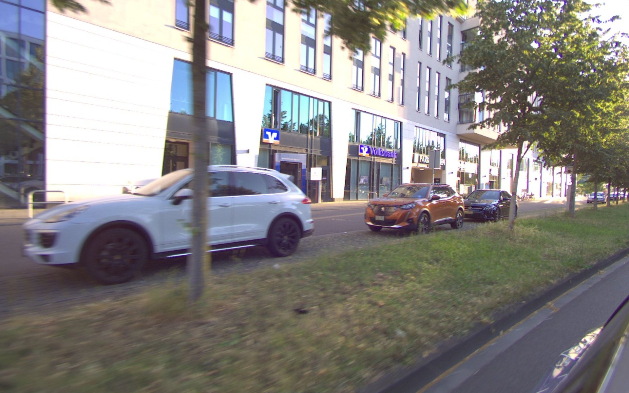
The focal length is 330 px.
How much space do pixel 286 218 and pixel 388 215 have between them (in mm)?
3847

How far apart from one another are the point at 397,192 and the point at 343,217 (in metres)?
3.74

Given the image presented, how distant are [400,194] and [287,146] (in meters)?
11.7

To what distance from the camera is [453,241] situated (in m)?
7.10

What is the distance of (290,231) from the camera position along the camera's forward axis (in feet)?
21.0

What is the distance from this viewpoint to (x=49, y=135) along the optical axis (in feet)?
40.8

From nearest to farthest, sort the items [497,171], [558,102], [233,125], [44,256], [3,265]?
[44,256]
[3,265]
[558,102]
[233,125]
[497,171]

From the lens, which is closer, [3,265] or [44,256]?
[44,256]

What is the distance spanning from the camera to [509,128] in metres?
9.91

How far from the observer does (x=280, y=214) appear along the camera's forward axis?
622 cm

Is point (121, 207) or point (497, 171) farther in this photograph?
point (497, 171)

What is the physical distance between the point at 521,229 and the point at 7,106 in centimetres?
2034

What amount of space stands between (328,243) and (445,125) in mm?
31625

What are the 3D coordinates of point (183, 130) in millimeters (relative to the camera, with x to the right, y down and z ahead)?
(-6230, -2953, 16011)

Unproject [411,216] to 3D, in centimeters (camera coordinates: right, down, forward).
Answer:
(278, 63, 893)

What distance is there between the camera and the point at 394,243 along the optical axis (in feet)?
23.3

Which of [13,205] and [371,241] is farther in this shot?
[13,205]

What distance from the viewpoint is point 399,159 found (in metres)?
29.2

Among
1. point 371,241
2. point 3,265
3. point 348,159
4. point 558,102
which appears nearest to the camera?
point 3,265

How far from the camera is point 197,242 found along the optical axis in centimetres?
516

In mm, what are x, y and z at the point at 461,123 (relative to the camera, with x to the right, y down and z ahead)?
(17107, -7557, 36737)

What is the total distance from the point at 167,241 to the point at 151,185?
1861 mm

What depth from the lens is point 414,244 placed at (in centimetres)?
705
